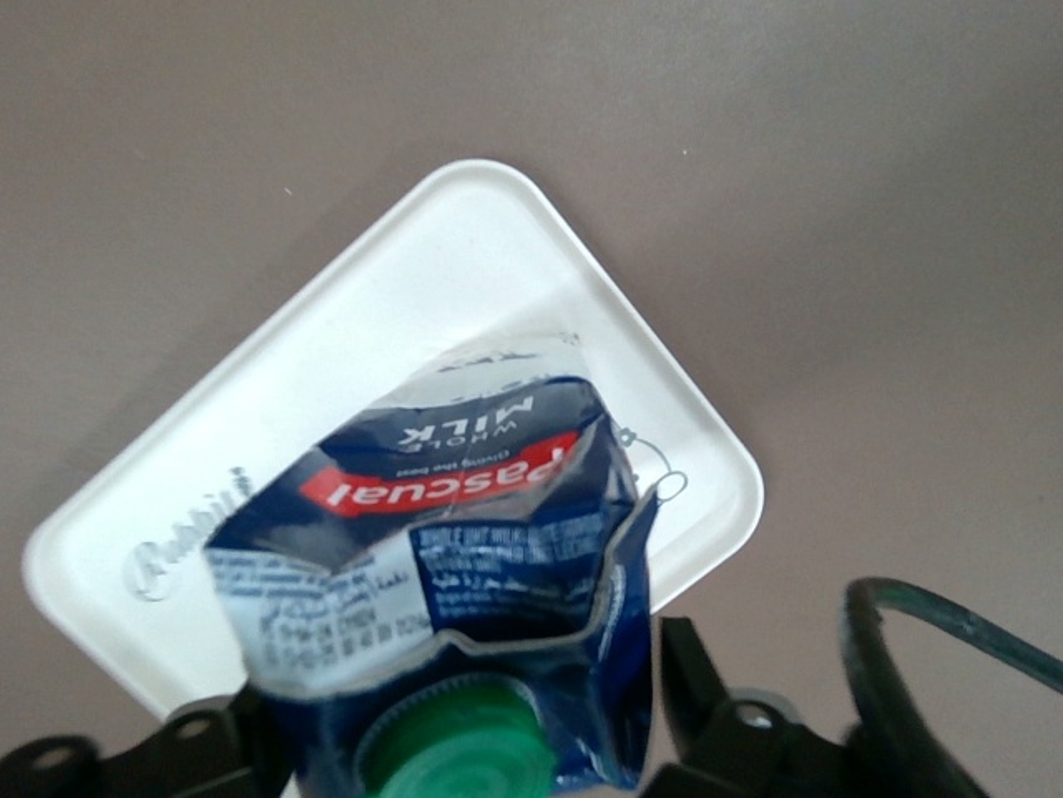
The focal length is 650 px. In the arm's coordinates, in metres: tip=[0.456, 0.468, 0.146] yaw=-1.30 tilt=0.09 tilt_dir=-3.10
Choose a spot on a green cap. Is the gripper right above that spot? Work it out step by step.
Green cap: at (457, 752)
Spot straight below the gripper: (515, 468)
Error right in the image ~ -0.001 m
Error up in the image ~ 0.019 m (as if seen from straight overhead; perspective puts the point's pixel below the landing spot)
Image right, in the arm's axes = (cos(yaw), sin(yaw)) = (cos(-1.30), sin(-1.30)) = (0.267, -0.964)
Image up, in the arm's axes = (-sin(yaw), cos(yaw)) = (0.964, 0.267)
Move = error right * image right + error up * image up = -0.001 * (0.267, -0.964) + 0.019 * (0.964, 0.267) = (0.018, 0.006) m
New position = tip + move = (0.456, 0.468) + (0.018, 0.006) = (0.474, 0.474) m
Distance to move = sqrt(0.018**2 + 0.006**2) = 0.019 m
Lined up (within 0.02 m)? 0.019 < 0.02, so yes
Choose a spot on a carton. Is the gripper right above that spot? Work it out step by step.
Carton: at (449, 566)
Spot straight below the gripper: (515, 468)
Error right in the image ~ -0.002 m
Error up in the image ~ 0.046 m (as if seen from straight overhead; perspective puts the point's pixel below the landing spot)
Image right, in the arm's axes = (cos(yaw), sin(yaw)) = (cos(-1.30), sin(-1.30)) = (0.267, -0.964)
Image up, in the arm's axes = (-sin(yaw), cos(yaw)) = (0.964, 0.267)
Move = error right * image right + error up * image up = -0.002 * (0.267, -0.964) + 0.046 * (0.964, 0.267) = (0.044, 0.014) m
New position = tip + move = (0.456, 0.468) + (0.044, 0.014) = (0.500, 0.482) m
Distance to move = sqrt(0.044**2 + 0.014**2) = 0.046 m
Lined up (within 0.02 m)? 0.046 >= 0.02, so no
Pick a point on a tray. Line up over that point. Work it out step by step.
Tray: at (150, 549)
Spot straight below the gripper: (515, 468)
Error right in the image ~ -0.170 m
Error up in the image ~ -0.035 m
Image right, in the arm's axes = (cos(yaw), sin(yaw)) = (cos(-1.30), sin(-1.30)) = (0.267, -0.964)
Image up, in the arm's axes = (-sin(yaw), cos(yaw)) = (0.964, 0.267)
Move = error right * image right + error up * image up = -0.170 * (0.267, -0.964) + (-0.035) * (0.964, 0.267) = (-0.079, 0.155) m
New position = tip + move = (0.456, 0.468) + (-0.079, 0.155) = (0.377, 0.623) m
Distance to move = sqrt((-0.079)**2 + 0.155**2) = 0.174 m
Lined up already (within 0.02 m)? 0.174 >= 0.02, so no
